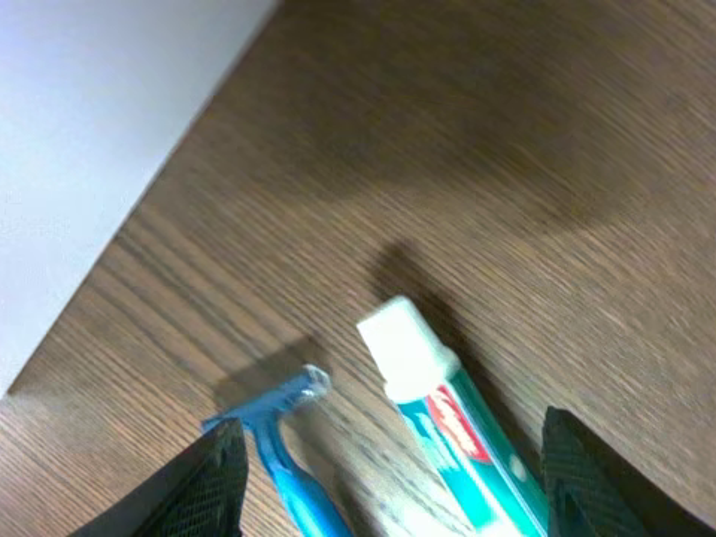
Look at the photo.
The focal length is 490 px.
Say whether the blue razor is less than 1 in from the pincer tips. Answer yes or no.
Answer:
no
